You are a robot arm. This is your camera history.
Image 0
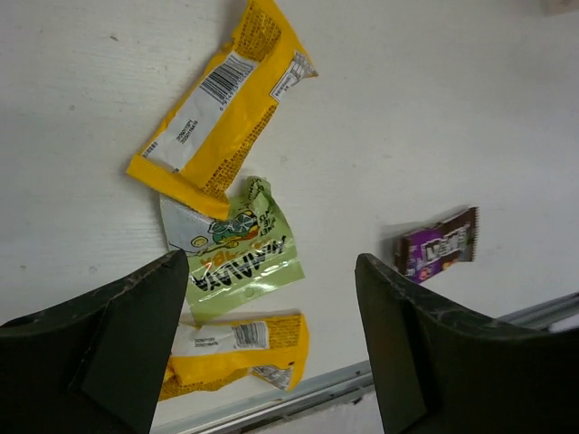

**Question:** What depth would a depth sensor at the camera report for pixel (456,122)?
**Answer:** ~33.6 cm

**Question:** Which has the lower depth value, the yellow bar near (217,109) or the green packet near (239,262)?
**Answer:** the yellow bar

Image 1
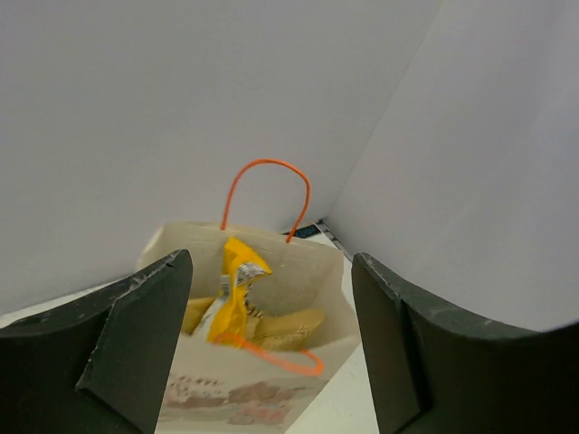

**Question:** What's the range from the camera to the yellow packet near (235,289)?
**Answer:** ~36.3 cm

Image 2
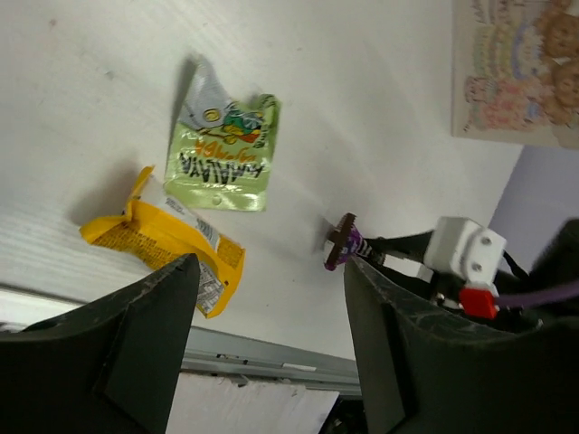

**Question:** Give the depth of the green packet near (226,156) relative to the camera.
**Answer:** ~26.8 cm

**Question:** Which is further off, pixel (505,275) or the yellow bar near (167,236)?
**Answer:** pixel (505,275)

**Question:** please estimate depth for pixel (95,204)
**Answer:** ~21.8 cm

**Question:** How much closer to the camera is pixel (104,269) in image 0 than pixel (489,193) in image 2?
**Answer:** 49.7 cm

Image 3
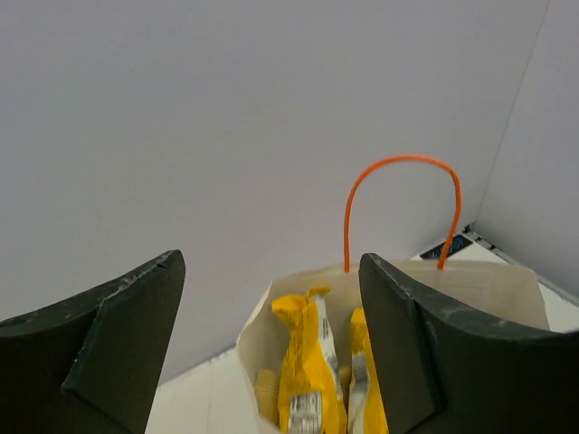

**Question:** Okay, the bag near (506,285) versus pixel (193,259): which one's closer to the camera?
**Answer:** the bag near (506,285)

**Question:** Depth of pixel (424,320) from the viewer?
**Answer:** ~8.1 cm

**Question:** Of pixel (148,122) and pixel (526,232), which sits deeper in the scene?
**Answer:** pixel (526,232)

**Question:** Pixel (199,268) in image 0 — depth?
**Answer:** ~24.3 cm

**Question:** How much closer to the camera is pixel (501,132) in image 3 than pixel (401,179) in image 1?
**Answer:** 13.2 cm

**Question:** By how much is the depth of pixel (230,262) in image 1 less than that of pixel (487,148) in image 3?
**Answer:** 21.8 cm

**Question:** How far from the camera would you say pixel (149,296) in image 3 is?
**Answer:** ~11.5 cm

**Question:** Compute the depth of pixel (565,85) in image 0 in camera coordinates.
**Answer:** ~41.2 cm

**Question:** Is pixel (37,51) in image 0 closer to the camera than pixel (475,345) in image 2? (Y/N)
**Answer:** N

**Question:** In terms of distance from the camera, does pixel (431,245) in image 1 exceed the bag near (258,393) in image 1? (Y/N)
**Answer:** Y

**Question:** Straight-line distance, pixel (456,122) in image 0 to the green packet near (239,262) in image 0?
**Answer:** ~24.5 cm

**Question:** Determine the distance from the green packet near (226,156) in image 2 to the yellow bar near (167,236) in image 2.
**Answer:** ~8.1 cm

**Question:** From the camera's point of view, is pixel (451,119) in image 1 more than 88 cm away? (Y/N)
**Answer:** N

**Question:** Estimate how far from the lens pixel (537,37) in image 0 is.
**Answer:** ~36.4 cm

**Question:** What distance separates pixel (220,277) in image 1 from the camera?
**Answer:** ~41.3 cm

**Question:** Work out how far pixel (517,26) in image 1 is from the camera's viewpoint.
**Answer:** ~52.1 cm

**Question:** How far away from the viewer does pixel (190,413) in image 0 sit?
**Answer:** ~27.5 cm

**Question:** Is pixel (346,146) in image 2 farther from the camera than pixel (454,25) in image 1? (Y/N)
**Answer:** N

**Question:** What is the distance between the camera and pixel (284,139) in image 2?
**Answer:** ~30.7 cm

